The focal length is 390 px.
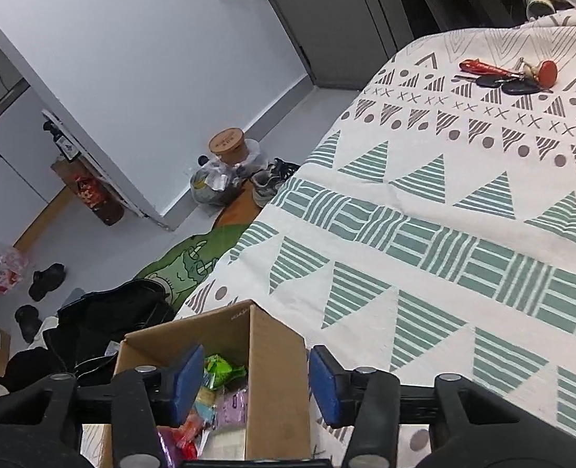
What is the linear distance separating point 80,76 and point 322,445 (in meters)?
1.213

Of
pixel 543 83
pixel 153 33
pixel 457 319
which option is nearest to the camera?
pixel 457 319

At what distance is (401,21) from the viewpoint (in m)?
1.125

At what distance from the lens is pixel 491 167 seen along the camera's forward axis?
1.260 ft

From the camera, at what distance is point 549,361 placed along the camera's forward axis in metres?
0.238

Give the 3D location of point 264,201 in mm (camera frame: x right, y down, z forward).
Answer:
(-73, -101, 1220)

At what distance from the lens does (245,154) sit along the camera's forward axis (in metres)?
1.363

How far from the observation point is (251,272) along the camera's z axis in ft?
1.457

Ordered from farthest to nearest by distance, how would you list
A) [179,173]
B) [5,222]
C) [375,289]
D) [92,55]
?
[5,222] > [179,173] > [92,55] > [375,289]

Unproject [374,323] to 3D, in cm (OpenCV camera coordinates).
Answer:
(7.9, 8.0, 34.0)

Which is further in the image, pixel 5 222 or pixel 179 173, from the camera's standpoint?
pixel 5 222

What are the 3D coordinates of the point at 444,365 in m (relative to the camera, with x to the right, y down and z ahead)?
(0.128, 0.103, 0.283)

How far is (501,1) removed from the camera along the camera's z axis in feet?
1.583

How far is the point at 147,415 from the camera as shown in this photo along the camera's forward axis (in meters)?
0.068

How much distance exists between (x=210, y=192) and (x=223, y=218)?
0.101m

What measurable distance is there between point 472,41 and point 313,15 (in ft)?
3.342

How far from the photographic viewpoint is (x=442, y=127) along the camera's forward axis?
0.452 metres

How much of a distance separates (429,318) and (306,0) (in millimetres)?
1381

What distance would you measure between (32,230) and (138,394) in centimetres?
247.9

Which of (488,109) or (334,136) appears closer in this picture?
(488,109)

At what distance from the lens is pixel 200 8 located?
4.016 feet

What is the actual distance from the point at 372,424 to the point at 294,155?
1374 mm

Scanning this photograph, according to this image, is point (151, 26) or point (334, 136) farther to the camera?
point (151, 26)
